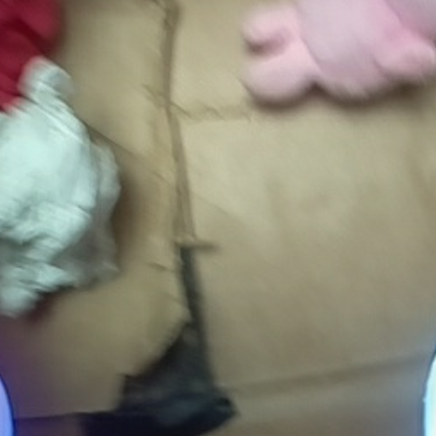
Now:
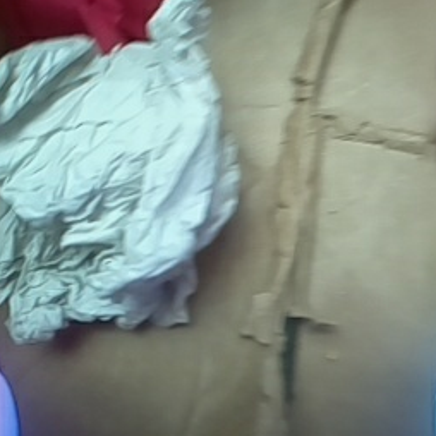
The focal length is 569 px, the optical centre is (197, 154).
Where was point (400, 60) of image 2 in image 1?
[216, 56]
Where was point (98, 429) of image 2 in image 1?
[82, 357]
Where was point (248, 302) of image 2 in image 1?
[150, 245]
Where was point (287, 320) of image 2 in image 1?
[181, 248]
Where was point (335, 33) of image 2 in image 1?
[169, 49]
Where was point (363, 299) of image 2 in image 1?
[230, 222]
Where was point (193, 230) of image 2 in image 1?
[91, 211]
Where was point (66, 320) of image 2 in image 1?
[38, 293]
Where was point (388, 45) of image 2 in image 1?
[206, 47]
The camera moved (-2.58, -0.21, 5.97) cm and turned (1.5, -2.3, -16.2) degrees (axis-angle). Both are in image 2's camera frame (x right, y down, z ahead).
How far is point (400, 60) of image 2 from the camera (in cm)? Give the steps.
Match in image 1: (216, 56)
Lens distortion: small
With the camera's turn undone = (216, 56) rotated by (-1.5, 2.3, 16.2) degrees = (263, 83)
Parallax in x = 263 - 400 = -137 px
Pixels from centre = 263 - 197 = 66 px
Depth = (focal length · move right - pixels from centre · move ahead) / parallax = (569 · (-2.58) - 66 · 5.97) / (-137) = (-1468.02 - 394.02) / (-137) = -1862.04 / (-137) = 13.6 cm
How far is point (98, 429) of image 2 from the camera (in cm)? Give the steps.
Match in image 1: (82, 357)
Lens distortion: too large to triangulate
Depth ≈ 12.2 cm
